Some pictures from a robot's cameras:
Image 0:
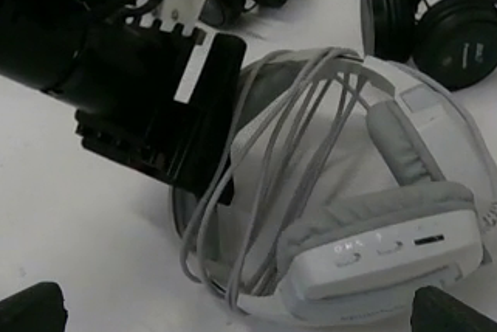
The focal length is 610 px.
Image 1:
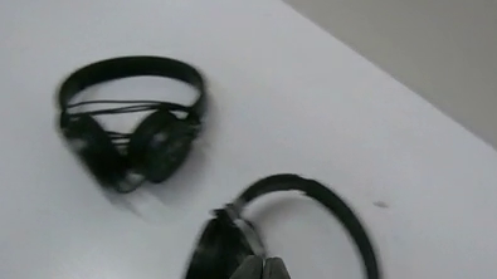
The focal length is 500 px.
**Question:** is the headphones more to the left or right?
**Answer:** left

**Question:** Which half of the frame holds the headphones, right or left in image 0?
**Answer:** right

